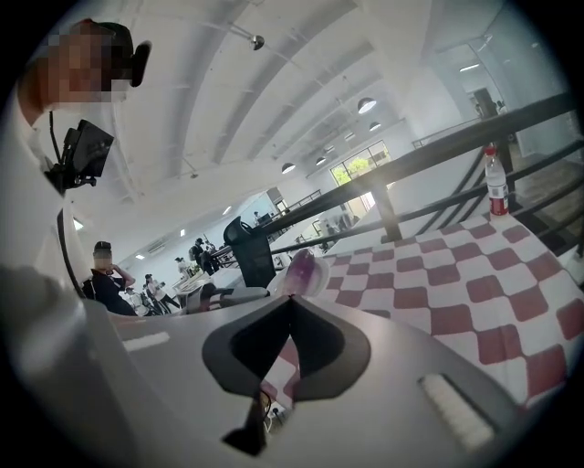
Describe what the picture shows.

A wide-angle view from a gripper shows a checked surface beside a railing in a bright indoor space, with people sitting and standing around.

What's the depth to the surface at <231, 186> (feet)?

15.3 feet.

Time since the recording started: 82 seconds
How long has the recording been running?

82 seconds

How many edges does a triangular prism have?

A triangular prism has nine edges.

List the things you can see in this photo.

There are a few people, a black chair, a dark railing, a plastic bottle, a checkered cloth, ceiling lamps and a black gripper.

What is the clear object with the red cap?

It is a plastic bottle with a red and white label.

